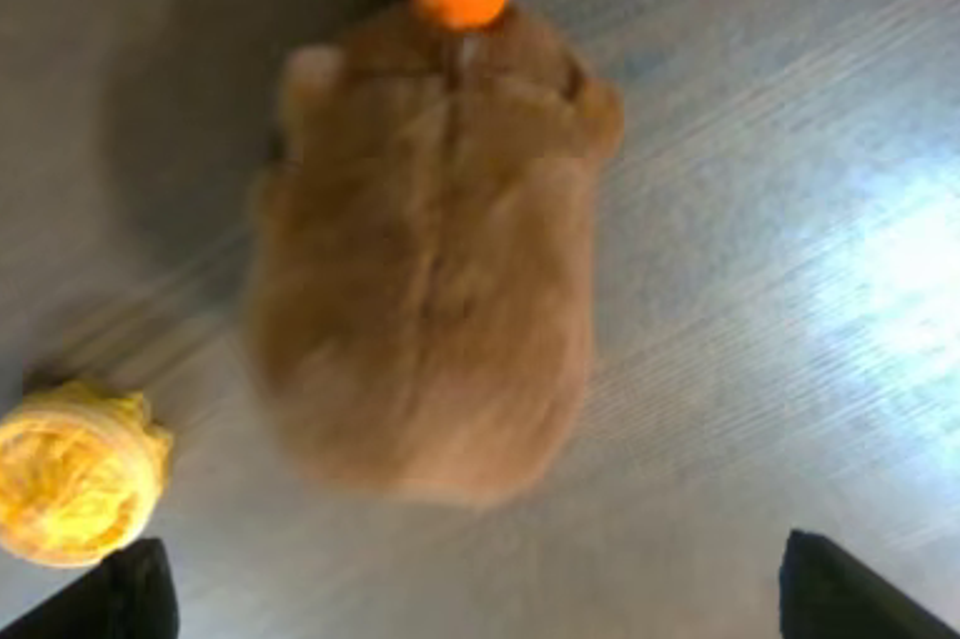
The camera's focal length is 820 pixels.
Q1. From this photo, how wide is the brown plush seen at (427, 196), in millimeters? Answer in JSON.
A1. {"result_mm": 70}

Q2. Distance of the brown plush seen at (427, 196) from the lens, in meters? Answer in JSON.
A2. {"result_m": 0.151}

